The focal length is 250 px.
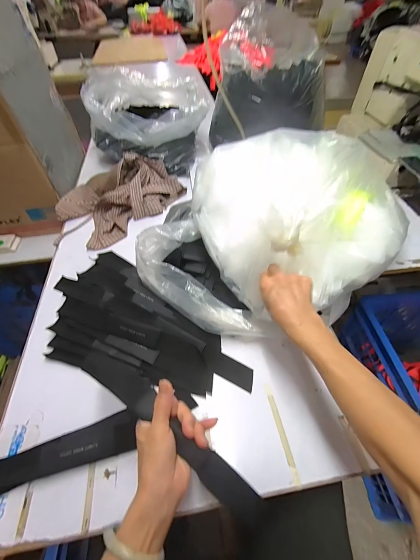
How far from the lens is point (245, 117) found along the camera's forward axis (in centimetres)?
83.4

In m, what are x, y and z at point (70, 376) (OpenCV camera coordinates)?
(-0.260, 0.178, 0.468)

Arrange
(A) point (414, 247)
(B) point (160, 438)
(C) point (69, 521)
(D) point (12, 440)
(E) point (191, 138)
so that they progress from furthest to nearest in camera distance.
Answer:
(E) point (191, 138), (A) point (414, 247), (D) point (12, 440), (C) point (69, 521), (B) point (160, 438)

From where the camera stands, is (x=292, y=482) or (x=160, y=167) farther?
(x=160, y=167)

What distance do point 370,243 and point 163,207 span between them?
554 millimetres

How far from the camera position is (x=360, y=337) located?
906mm

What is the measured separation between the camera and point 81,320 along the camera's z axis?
1.613ft

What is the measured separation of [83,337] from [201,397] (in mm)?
250

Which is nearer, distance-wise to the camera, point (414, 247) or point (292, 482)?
point (292, 482)

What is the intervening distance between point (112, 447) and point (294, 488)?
274mm

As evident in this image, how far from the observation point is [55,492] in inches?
14.26

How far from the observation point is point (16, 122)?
0.589 metres

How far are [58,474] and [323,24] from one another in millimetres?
2711

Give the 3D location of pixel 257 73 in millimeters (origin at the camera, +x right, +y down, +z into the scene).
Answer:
(141, -612, 749)

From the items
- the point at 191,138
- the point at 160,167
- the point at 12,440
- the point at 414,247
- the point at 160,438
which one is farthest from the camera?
the point at 191,138

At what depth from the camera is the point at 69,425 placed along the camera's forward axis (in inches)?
16.43

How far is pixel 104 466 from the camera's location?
1.238ft

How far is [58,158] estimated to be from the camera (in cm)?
75.8

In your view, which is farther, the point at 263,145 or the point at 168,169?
the point at 168,169

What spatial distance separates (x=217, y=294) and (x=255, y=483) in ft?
1.049

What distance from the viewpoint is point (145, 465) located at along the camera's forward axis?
11.00 inches

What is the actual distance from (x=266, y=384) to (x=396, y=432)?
8.48 inches

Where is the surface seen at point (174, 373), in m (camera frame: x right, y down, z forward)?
(-0.062, 0.167, 0.447)
